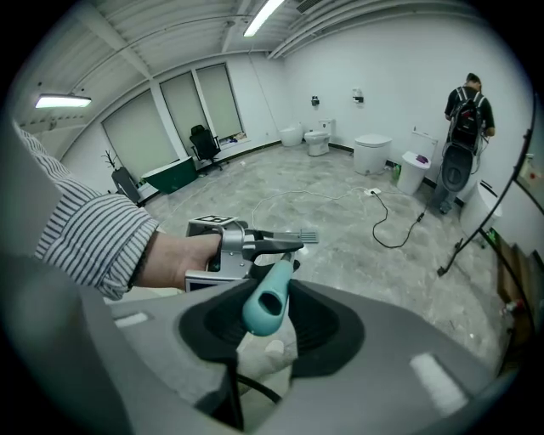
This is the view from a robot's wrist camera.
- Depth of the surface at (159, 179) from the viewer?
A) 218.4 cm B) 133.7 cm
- A) 218.4 cm
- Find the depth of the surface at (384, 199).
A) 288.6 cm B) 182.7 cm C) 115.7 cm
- C) 115.7 cm
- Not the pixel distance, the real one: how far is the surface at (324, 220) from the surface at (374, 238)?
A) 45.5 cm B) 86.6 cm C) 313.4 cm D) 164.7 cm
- A) 45.5 cm
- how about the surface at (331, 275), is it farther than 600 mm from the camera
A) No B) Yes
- B) Yes
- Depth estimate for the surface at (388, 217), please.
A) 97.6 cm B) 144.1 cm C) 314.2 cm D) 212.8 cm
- A) 97.6 cm
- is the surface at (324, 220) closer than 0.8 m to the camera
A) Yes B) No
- B) No
